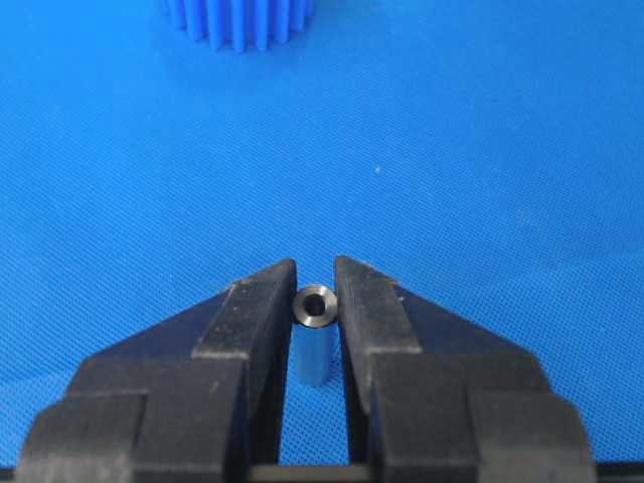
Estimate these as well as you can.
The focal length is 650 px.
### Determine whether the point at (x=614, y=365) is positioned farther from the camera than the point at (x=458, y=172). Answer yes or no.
No.

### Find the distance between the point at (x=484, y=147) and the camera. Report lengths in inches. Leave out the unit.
9.6

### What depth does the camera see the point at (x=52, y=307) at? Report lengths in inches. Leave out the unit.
7.9

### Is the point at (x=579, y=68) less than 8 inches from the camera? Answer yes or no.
No.

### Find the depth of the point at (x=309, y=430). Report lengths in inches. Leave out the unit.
7.4

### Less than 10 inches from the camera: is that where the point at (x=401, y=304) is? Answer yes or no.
Yes.

